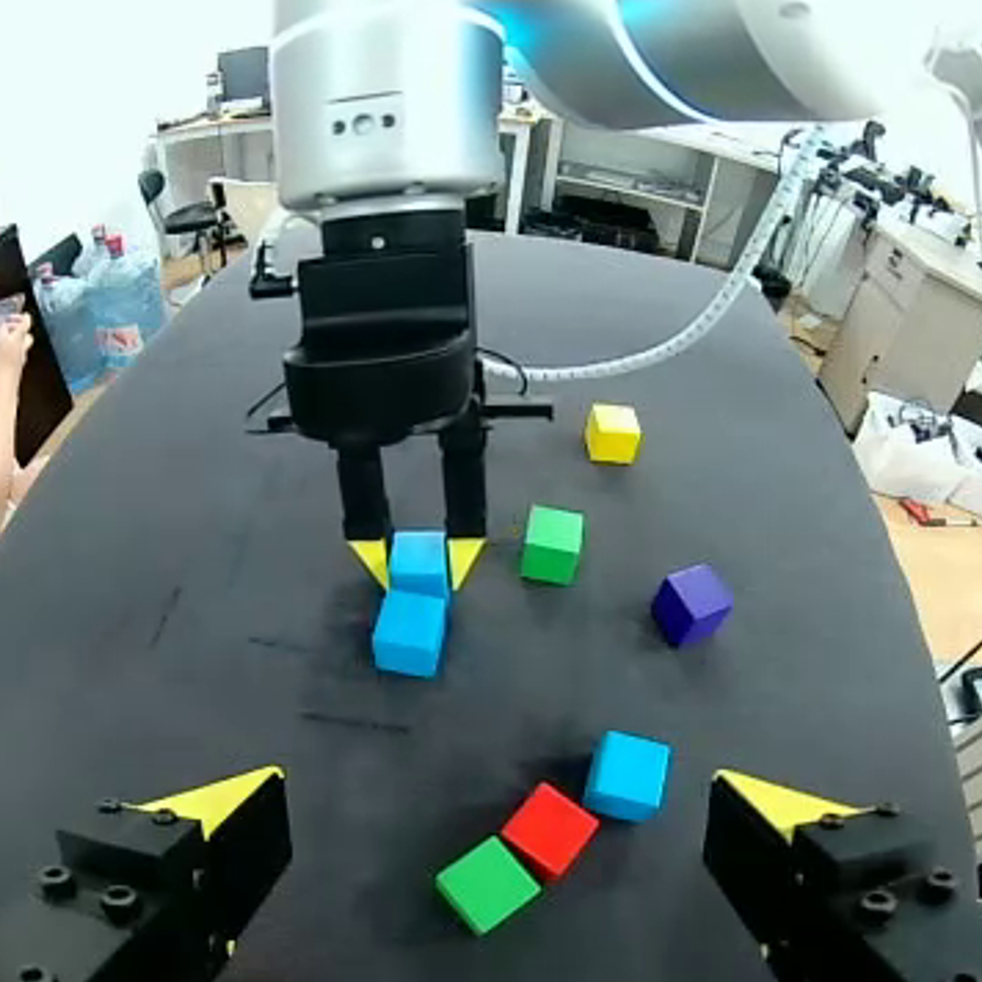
gripper opening for the purple cube seen at [693, 602]: 1.6 inches
farther object (the small red cube seen at [553, 828] | the purple cube seen at [693, 602]): The purple cube
the blue cube seen at [624, 787] camera range: 9.2 inches
